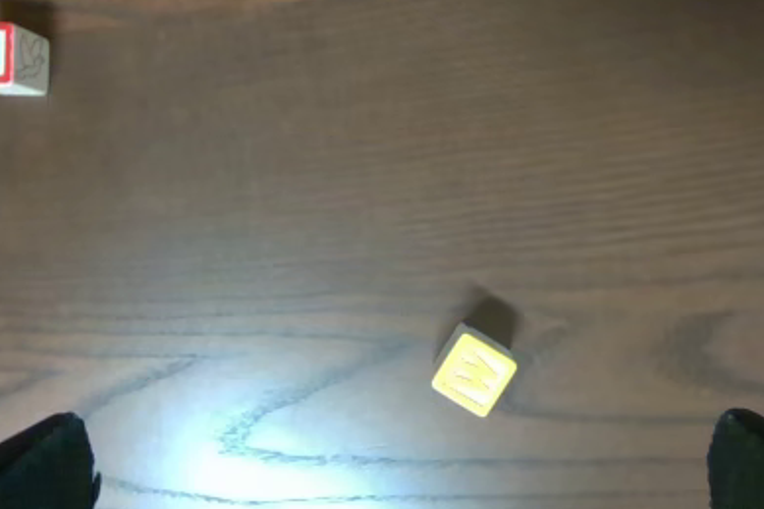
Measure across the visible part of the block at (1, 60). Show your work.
Actual size ~ 3.4 cm
Edge pixels: (1, 22), (1, 93)
Apparent size = 93 - 22 = 71 px
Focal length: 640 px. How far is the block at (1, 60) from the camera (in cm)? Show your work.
Distance from the camera = focal length * actual size / apparent size = 640 * 3.4 / 71 = 30.6 cm
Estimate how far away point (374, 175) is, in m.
0.33
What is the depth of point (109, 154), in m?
0.34
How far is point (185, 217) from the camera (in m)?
0.33
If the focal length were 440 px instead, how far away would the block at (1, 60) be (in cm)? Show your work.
Distance from the camera = focal length * actual size / apparent size = 440 * 3.4 / 71 = 21.1 cm
